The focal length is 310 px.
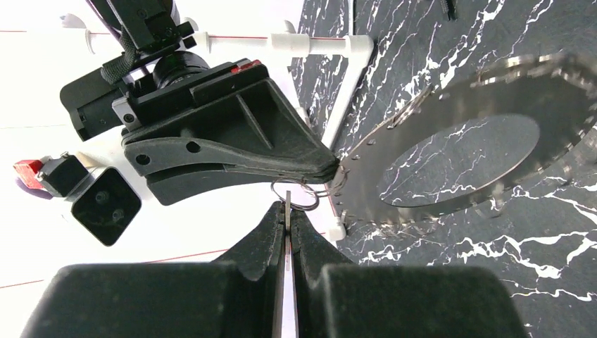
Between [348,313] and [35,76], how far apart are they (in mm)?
961

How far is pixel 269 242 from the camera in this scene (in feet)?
0.302

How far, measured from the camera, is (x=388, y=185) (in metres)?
0.505

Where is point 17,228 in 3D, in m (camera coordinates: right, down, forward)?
(-0.659, 0.135, 0.718)

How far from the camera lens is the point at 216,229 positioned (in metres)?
0.777

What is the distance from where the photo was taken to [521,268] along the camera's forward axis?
28.7 cm

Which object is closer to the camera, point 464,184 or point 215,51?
point 464,184

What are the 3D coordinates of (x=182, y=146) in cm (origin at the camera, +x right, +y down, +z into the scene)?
(-6.3, -1.5, 17.4)

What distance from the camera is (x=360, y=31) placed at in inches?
20.86

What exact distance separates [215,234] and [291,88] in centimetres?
53.3

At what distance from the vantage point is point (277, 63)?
101.4cm

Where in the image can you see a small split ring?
(298, 196)

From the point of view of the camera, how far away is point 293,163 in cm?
15.6

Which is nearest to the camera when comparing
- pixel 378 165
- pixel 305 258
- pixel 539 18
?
pixel 305 258

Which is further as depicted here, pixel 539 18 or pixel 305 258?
pixel 539 18

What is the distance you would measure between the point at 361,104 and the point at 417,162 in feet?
0.603

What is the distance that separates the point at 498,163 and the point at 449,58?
13.1 cm

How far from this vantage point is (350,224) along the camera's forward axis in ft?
2.209
